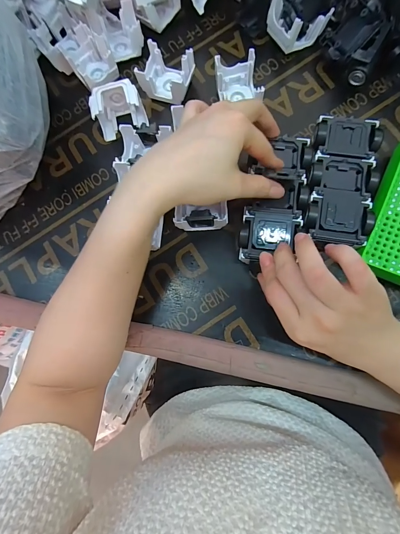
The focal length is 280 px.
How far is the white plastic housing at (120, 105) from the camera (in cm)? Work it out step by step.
Edges: (95, 87), (116, 139)
Physical size: about 6.4 cm
Size in pixels = sqrt((116 - 95)^2 + (139 - 87)^2) = 56 px
Depth = focal length * physical size / size in pixels = 280 * 6.4 / 56 = 32.0 cm
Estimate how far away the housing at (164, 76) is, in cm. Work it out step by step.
Edges: (191, 48), (175, 104)
Physical size: about 6.9 cm
Size in pixels = sqrt((191 - 175)^2 + (104 - 48)^2) = 58 px
Depth = focal length * physical size / size in pixels = 280 * 6.9 / 58 = 33.3 cm
